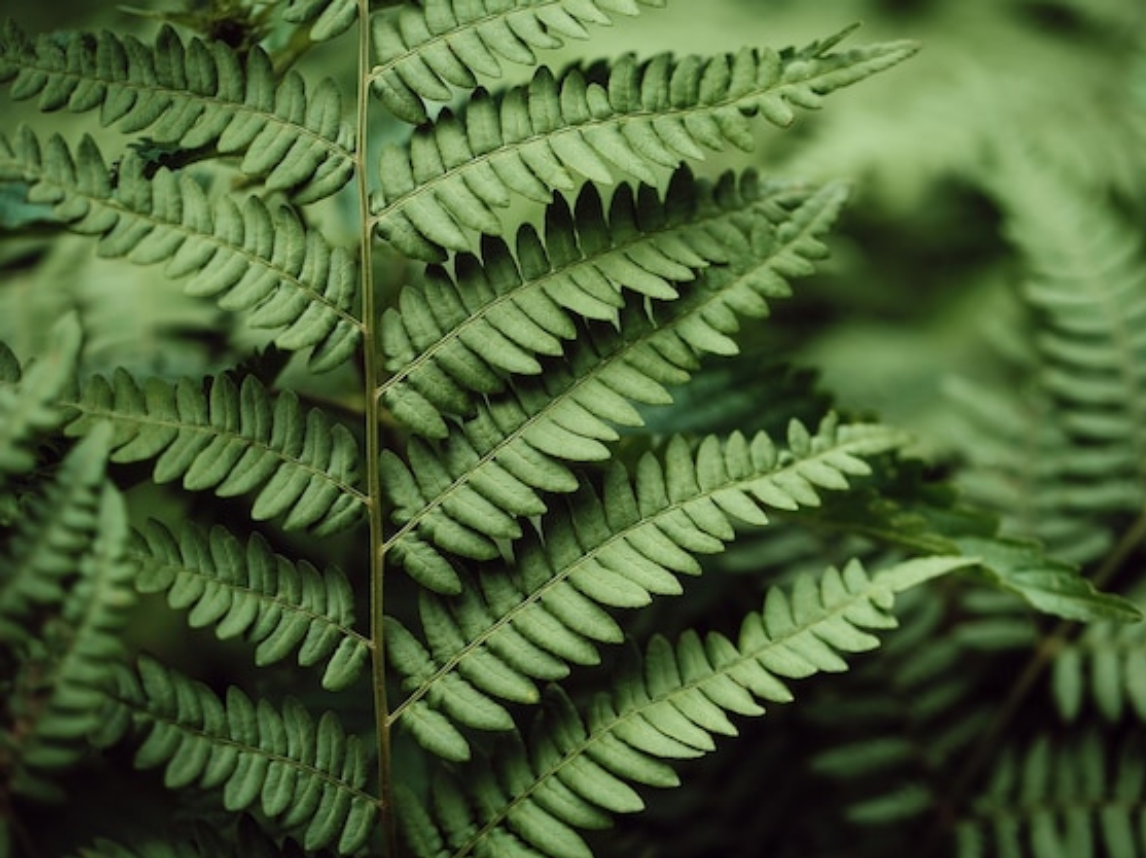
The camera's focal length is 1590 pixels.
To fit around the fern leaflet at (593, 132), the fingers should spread 1.8 cm.
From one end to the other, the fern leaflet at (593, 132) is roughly 8.5 cm.
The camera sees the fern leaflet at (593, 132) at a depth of 24.5 cm.
